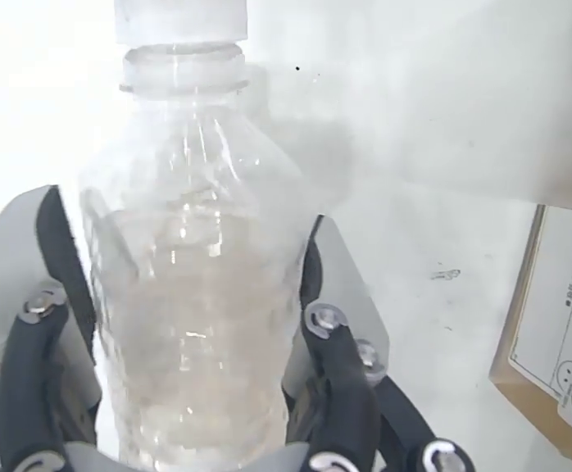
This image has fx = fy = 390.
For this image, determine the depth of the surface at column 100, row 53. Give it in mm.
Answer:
148 mm.
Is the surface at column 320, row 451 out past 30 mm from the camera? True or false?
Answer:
True.
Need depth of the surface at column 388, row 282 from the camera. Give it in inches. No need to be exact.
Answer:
8 in.
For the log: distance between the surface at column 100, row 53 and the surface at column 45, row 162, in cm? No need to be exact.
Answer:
5 cm.
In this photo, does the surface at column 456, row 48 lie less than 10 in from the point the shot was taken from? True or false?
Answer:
True.
